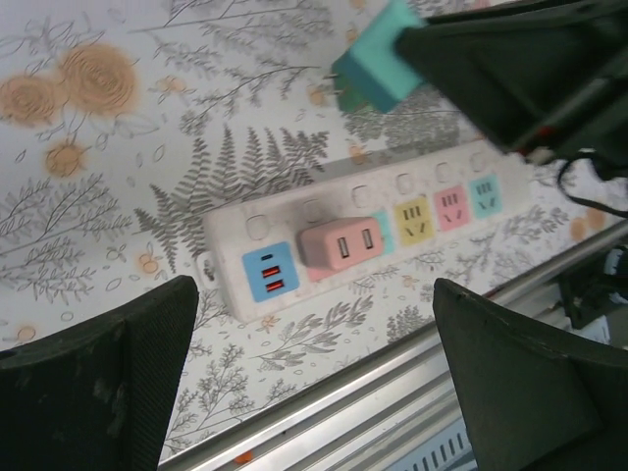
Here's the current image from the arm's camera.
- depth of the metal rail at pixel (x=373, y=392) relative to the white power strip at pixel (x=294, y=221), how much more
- Approx. 64 mm
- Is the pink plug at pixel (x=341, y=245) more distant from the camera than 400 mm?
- No
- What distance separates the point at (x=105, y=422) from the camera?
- Approx. 84 mm
